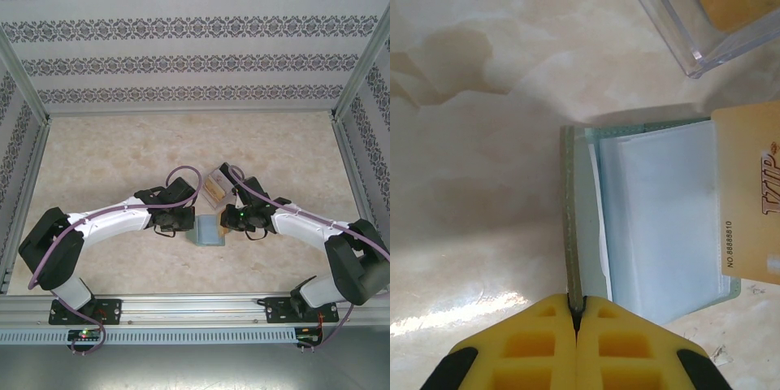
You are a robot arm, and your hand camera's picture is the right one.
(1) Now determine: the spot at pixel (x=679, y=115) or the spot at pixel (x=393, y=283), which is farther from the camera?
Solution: spot at pixel (x=679, y=115)
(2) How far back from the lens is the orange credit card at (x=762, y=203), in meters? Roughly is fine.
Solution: 0.15
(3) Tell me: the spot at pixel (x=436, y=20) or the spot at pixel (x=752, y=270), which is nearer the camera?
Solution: spot at pixel (x=436, y=20)
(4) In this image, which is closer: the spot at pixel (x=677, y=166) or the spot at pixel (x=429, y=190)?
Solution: spot at pixel (x=429, y=190)
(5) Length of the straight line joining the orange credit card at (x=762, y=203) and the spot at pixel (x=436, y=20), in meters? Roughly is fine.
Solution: 0.16
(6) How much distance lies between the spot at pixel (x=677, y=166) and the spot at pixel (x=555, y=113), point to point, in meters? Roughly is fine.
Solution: 0.06
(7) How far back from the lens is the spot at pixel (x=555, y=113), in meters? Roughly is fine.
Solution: 0.14
